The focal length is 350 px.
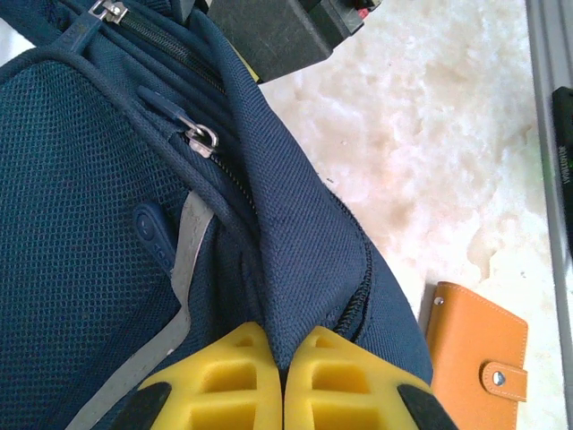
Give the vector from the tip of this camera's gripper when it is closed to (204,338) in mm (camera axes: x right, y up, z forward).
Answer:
(-25, -4, 18)

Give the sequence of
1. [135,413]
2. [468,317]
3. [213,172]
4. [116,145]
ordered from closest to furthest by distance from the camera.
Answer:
[135,413] < [213,172] < [116,145] < [468,317]

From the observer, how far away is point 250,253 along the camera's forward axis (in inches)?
3.79

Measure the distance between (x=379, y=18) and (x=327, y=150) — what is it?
0.180 m

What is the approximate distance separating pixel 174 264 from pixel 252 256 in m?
0.039

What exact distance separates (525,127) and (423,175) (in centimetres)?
15.0

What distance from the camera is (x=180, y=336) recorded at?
12.0cm

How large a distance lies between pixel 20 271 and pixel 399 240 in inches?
9.85

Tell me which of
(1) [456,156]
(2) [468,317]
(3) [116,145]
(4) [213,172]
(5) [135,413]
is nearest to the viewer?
(5) [135,413]

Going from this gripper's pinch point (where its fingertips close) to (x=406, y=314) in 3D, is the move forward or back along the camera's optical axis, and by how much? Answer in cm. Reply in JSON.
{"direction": "forward", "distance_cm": 2.8}

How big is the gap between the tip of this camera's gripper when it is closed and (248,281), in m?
0.020

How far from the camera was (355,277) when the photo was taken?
0.320ft

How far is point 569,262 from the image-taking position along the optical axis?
32.0 centimetres

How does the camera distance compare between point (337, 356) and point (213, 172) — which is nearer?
point (337, 356)

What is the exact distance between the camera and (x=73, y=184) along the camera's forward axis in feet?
0.476

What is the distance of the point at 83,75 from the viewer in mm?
130

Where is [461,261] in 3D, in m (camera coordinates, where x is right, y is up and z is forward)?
(0.152, -0.036, 0.294)

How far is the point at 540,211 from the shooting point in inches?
13.04

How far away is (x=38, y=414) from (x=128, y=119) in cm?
12.5

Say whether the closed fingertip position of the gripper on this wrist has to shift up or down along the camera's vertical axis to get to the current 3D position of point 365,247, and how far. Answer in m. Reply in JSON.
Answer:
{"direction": "up", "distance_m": 0.025}

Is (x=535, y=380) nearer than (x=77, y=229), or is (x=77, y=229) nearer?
(x=77, y=229)

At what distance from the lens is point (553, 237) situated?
0.324m

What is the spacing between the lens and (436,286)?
28.1 cm

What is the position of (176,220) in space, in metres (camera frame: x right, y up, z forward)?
(-0.037, -0.001, 0.125)

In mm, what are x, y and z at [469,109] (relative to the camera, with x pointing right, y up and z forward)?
(192, 110, 354)

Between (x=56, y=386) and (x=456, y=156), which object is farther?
(x=456, y=156)

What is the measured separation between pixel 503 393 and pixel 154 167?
27.4 cm
